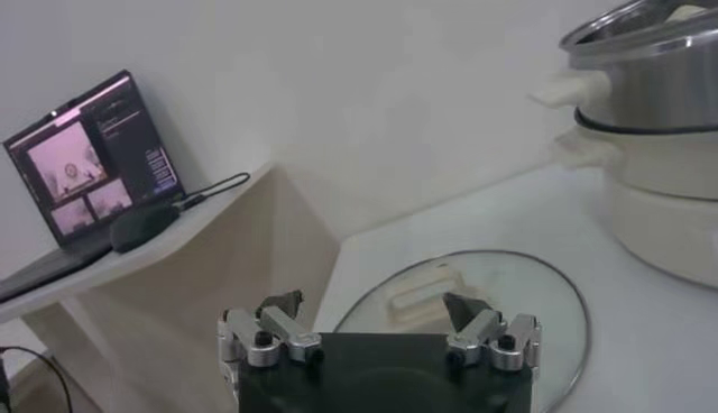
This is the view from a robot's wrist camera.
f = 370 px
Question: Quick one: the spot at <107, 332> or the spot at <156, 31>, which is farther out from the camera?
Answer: spot at <107, 332>

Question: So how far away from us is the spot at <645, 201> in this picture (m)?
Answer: 0.311

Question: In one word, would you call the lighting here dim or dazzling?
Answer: Dim

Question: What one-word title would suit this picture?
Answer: Kitchenware

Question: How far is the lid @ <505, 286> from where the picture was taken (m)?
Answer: 0.414

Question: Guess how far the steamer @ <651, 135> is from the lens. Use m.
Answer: 0.270

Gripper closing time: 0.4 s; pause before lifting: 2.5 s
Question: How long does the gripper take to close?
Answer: The gripper takes 0.4 s to close.

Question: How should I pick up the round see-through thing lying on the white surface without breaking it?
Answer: Gently, by its handle

